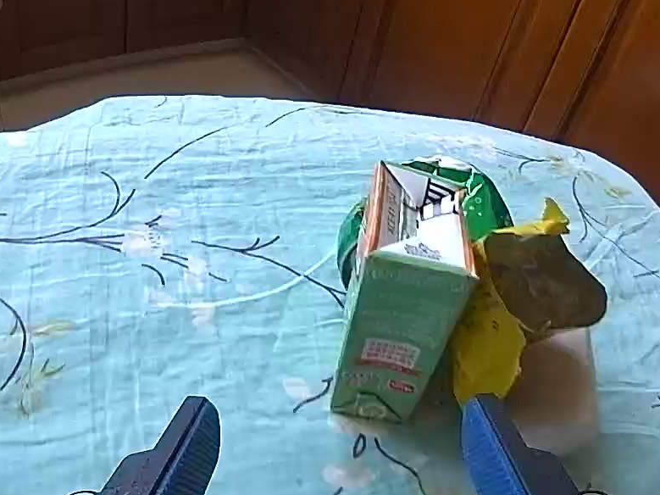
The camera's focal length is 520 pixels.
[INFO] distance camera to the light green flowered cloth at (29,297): 19.2 centimetres
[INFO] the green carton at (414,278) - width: 3.2 centimetres
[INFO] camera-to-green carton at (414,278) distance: 14.1 centimetres
